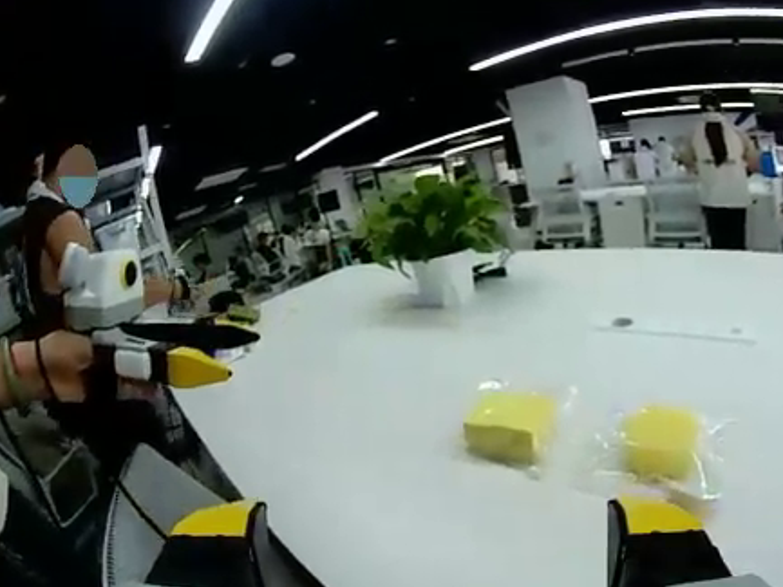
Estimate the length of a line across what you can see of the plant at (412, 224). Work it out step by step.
Physical size ≈ 35.4 cm
Opposite edges: (363, 236), (502, 203)
Apparent size = √((502 - 363)² + (236 - 203)²) = 143 px
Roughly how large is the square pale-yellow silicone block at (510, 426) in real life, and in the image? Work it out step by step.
Physical size ≈ 9.4 cm
Opposite edges: (465, 421), (551, 432)
Apparent size = √((551 - 465)² + (432 - 421)²) = 87 px
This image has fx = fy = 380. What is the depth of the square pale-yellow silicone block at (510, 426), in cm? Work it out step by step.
Distance = focal length × physical size / apparent size = 380 × 9.4 / 87 = 41.1 cm
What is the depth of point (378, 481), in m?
0.410
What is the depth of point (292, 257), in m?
5.762
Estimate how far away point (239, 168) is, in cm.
497.7
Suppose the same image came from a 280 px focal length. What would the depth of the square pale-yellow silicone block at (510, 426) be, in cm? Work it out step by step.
Distance = focal length × physical size / apparent size = 280 × 9.4 / 87 = 30.3 cm
